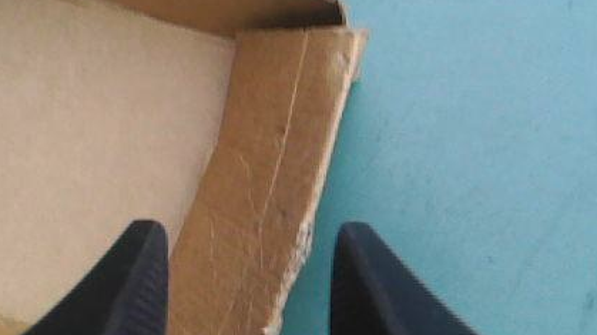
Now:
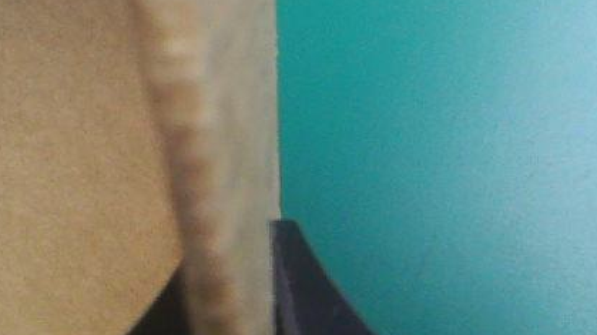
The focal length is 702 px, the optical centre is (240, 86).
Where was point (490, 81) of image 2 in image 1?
out of view
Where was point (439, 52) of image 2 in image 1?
out of view
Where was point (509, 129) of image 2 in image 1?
out of view
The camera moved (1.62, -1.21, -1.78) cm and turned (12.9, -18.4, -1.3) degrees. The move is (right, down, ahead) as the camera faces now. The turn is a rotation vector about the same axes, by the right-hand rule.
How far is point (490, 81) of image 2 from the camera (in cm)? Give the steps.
Match in image 1: out of view, so can't triangulate
Estimated depth ~ 37.9 cm
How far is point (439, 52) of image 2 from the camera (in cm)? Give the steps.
Match in image 1: out of view, so can't triangulate
Estimated depth ~ 39.9 cm
